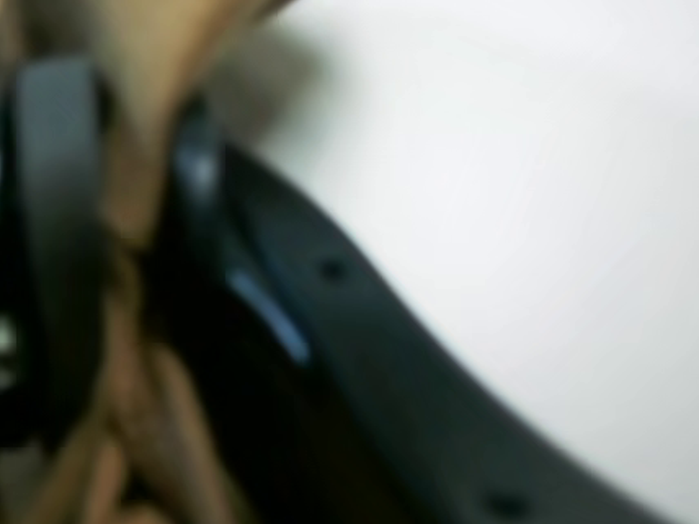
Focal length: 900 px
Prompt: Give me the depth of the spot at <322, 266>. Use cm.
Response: 8.6

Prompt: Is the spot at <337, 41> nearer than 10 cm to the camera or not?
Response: no

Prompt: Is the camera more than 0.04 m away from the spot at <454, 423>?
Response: yes

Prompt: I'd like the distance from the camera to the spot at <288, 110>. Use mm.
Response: 166

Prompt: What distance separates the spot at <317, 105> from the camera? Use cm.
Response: 16.7

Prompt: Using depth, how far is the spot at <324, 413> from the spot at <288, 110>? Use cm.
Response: 10.2

